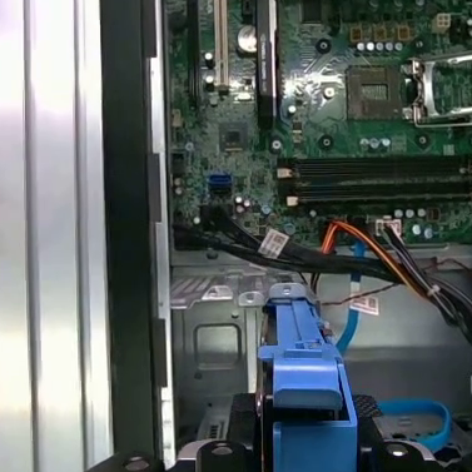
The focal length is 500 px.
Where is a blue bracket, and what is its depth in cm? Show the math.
Position in the image: (314, 446)
Edges: (273, 407), (350, 400)
Span in pixels = sqrt((350 - 273)^2 + (407 - 400)^2) = 77 px
Physical span ≈ 2.1 cm
Depth = focal length * physical span / span in pixels = 500 * 2.1 / 77 = 13.6 cm
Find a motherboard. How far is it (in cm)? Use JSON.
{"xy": [292, 33], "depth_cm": 39.1}
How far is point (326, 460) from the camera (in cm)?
12.5
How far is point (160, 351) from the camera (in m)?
0.23
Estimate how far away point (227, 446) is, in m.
0.12
